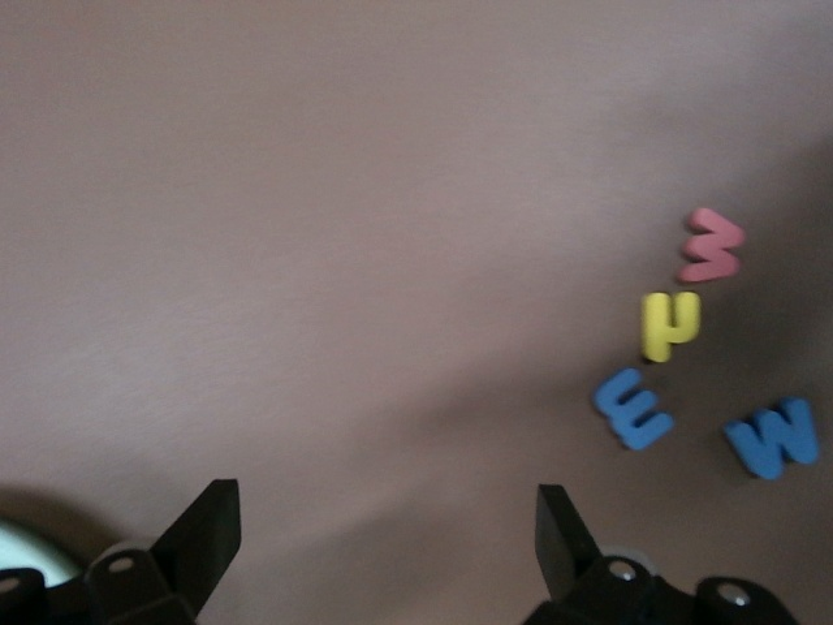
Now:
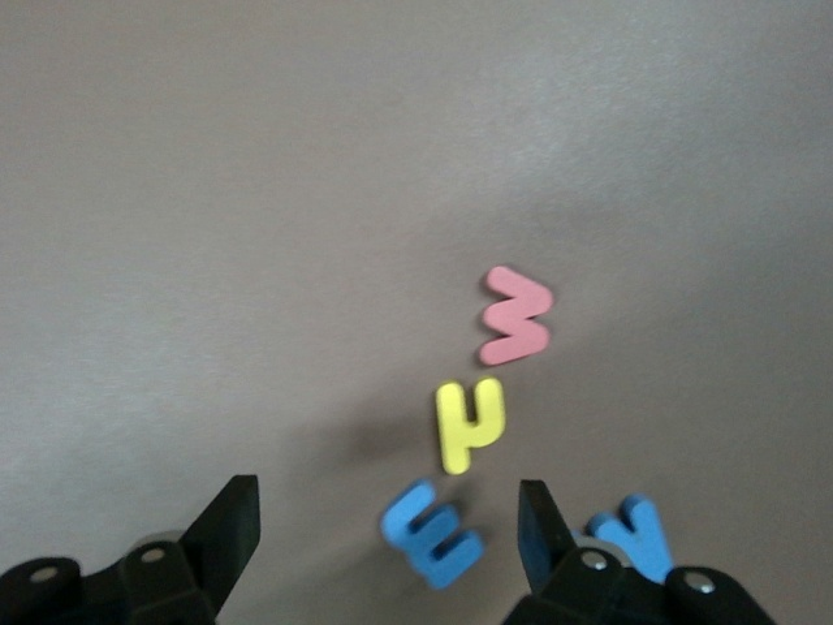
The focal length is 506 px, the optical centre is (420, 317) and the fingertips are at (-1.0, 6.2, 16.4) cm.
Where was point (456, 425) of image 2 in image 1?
[658, 327]
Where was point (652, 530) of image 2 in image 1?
[805, 424]
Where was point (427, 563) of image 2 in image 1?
[629, 428]
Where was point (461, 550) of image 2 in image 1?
[657, 421]
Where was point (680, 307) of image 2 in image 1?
out of view
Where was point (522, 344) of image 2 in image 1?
[716, 268]
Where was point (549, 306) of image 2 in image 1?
[741, 241]
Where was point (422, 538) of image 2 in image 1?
[626, 408]
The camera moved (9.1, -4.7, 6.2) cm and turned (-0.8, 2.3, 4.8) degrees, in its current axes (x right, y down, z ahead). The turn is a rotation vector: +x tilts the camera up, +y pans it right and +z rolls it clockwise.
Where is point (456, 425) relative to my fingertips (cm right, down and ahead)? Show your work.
In image 1: (658, 327)
Lens distortion: small
With the camera's turn undone = (658, 327) rotated by (0.8, -2.3, -4.8) degrees = (633, 301)
Shift in x = 633 - 456 = 177 px
Pixels from centre = 633 - 420 = 213 px
Depth = (focal length * move right - pixels from centre * move ahead) / shift = (506 * 9.1 - 213 * 6.2) / 177 = (4604.6 - 1320.6) / 177 = 3284 / 177 = 18.6 cm
Right of the camera = (x - centre x) * depth / focal length = (456 - 420) * 18.6 / 506 = 1.3 cm
Down from the camera = (y - centre y) * depth / focal length = (425 - 317) * 18.6 / 506 = 4.0 cm
From the fingertips = (right, down, depth) - fingertips = (1.3, 4.0, 18.6) - (-1.0, 6.2, 16.4) = (2.3, -2.2, 2.2) cm
Would the fingertips close on that exact spot? no
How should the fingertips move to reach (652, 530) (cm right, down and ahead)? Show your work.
In image 1: (805, 424)
Lens distortion: small
With the camera's turn undone = (805, 424) rotated by (0.8, -2.3, -4.8) degrees = (780, 383)
Shift in y = 383 - 530 = -147 px
Pixels from centre = 383 - 317 = 66 px
Depth = (focal length * move down - pixels from centre * move ahead) / shift = (506 * (-4.7) - 66 * 6.2) / (-147) = (-2378.2 - 409.2) / (-147) = -2787.4 / (-147) = 19.0 cm
Right of the camera = (x - centre x) * depth / focal length = (652 - 420) * 19.0 / 506 = 8.7 cm
Down from the camera = (y - centre y) * depth / focal length = (530 - 317) * 19.0 / 506 = 8.0 cm
From the fingertips = (right, down, depth) - fingertips = (8.7, 8.0, 19.0) - (-1.0, 6.2, 16.4) = (9.7, 1.8, 2.6) cm
Would the fingertips close on that exact spot? no
